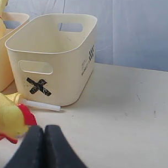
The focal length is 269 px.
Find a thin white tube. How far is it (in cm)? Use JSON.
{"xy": [42, 106], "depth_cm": 61.9}
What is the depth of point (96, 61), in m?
0.94
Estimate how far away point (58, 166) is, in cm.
8.3
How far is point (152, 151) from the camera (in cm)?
48.0
